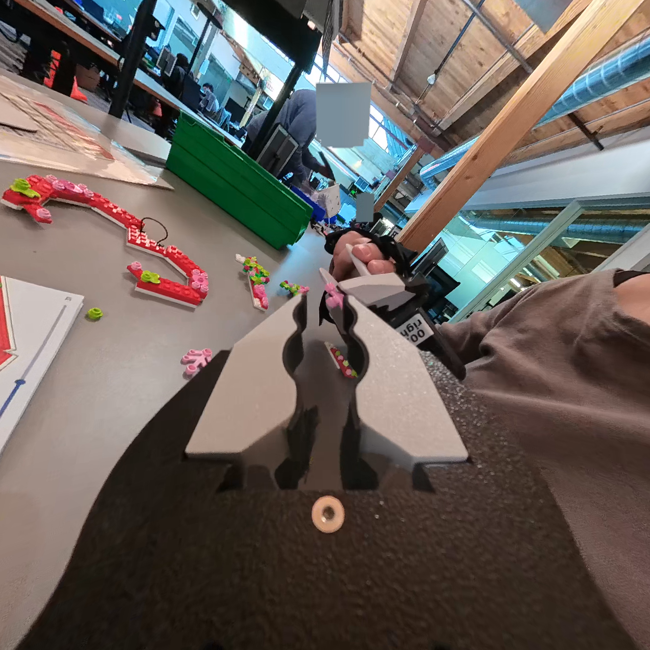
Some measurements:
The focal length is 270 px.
Operator: Quick one: the spot at pixel (188, 34) nearer the lens than the green bin at (239, 190)?
Robot: No
Operator: Which is closer to where the photo was taken from, the spot at pixel (452, 91) or the open instruction booklet at (28, 334)?
Robot: The open instruction booklet at (28, 334).
Operator: Distance, the lime stud at (94, 313) to the green bin at (239, 190)?
Robot: Around 0.443 metres, point to point.
Operator: What is the distance between the camera and the lime stud at (94, 313)?
Robot: Depth: 0.173 metres.
